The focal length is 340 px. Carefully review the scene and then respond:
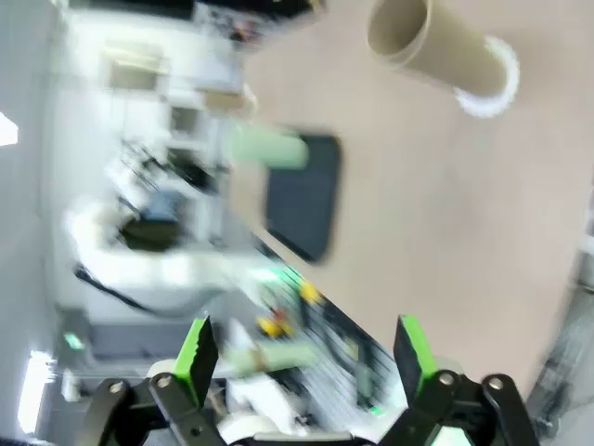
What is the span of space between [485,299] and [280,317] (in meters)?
0.88

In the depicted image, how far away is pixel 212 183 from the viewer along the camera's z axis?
430.7cm

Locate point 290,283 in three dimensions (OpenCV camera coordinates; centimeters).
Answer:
(-3.0, 17.4, 111.9)

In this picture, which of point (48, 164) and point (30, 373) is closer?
point (30, 373)

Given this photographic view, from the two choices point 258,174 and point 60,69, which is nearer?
point 258,174

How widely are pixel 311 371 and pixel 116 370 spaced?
486.4cm

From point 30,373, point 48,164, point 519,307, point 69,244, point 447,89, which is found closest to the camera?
point 519,307

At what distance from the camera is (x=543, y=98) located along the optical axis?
274 millimetres

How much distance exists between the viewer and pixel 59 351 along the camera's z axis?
4105mm

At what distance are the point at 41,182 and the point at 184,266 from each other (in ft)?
12.88

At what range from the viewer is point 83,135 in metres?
3.61

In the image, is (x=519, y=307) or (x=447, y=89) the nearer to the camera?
(x=519, y=307)

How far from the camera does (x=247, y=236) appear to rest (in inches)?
144.85

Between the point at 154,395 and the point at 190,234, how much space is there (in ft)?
15.07

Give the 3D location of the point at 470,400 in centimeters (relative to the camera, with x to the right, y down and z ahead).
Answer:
(5.2, 5.1, 8.5)

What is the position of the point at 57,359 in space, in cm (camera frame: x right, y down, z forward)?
(-375.6, 196.3, 396.5)

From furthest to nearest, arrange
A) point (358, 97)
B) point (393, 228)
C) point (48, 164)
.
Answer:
1. point (48, 164)
2. point (358, 97)
3. point (393, 228)

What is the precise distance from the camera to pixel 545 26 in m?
0.25

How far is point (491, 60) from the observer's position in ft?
0.93

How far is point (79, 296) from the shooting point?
4.23 metres

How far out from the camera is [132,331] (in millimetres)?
4587

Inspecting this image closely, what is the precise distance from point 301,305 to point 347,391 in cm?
31.9

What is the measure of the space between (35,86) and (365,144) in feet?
13.42
